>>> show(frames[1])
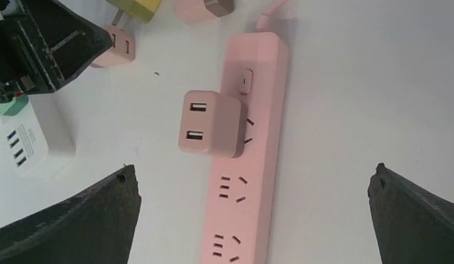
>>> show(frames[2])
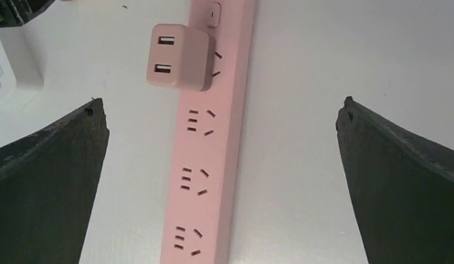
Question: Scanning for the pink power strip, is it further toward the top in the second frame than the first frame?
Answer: yes

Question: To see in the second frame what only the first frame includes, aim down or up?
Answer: up

